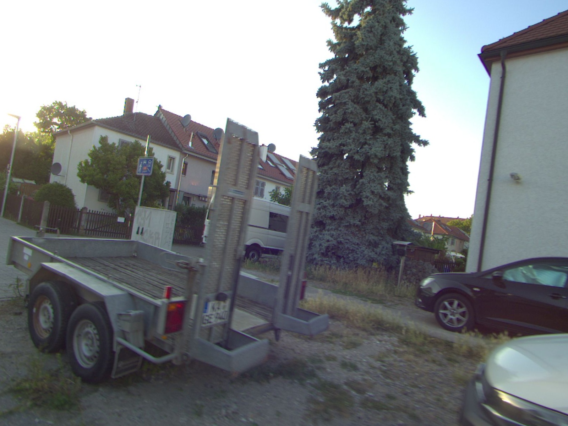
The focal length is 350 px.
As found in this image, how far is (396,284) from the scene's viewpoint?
10.2 meters

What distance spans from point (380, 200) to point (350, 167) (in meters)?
1.62

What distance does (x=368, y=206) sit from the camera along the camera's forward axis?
410 inches

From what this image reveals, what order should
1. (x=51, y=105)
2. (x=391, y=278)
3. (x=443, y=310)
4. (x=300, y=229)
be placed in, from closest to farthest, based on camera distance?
(x=300, y=229) < (x=443, y=310) < (x=391, y=278) < (x=51, y=105)

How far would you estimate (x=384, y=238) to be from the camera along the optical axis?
10987 millimetres

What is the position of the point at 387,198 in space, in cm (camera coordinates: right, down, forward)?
(329, -43, 1109)

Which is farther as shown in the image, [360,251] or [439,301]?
[360,251]

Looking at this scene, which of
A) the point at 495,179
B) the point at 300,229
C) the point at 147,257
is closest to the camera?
the point at 300,229

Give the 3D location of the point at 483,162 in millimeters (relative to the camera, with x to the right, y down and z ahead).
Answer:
(4839, -1185, 8534)

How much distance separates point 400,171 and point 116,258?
31.6 feet

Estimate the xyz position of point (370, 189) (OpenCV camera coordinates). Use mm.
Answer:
(2591, -683, 10564)

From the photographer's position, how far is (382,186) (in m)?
10.8

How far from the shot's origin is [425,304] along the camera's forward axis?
6105 millimetres

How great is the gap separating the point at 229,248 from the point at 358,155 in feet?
28.5

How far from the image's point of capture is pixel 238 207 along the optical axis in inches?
116

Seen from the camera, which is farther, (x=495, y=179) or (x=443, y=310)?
(x=495, y=179)

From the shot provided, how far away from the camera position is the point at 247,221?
3.03 metres

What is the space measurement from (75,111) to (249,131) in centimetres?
5738

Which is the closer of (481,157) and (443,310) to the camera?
(443,310)

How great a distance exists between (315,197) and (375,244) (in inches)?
290

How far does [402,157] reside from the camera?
464 inches

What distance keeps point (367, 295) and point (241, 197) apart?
6584 mm

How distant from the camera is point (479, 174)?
853 centimetres
